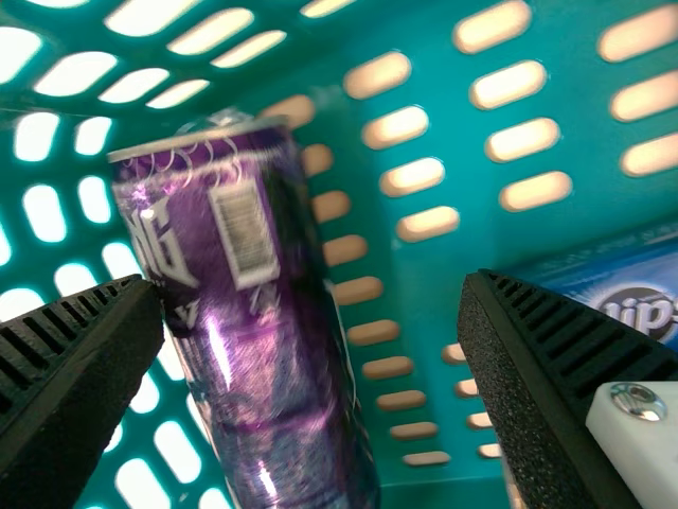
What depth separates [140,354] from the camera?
4.11 inches

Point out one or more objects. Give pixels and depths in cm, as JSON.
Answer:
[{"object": "purple can", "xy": [246, 308], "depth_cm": 11.6}]

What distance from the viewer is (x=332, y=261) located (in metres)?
0.161

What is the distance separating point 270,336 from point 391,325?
62mm

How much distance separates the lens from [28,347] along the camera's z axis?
0.272 feet

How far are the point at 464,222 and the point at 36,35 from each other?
0.413ft

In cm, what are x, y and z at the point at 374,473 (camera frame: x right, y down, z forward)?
(1.4, 8.6, 15.7)

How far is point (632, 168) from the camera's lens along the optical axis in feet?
0.424

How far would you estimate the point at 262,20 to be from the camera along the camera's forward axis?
9.8 centimetres

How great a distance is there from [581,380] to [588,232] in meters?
0.082

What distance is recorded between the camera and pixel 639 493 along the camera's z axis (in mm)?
54

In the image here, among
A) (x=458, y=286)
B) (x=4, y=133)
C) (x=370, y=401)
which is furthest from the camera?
(x=370, y=401)

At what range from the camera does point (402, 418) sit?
0.602 ft

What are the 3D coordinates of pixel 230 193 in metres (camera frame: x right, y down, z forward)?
(-0.028, -0.014, 0.108)

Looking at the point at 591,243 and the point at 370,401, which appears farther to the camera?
the point at 370,401

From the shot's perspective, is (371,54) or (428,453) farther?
(428,453)

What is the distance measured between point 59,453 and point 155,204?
5.8cm

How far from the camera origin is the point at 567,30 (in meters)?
0.120
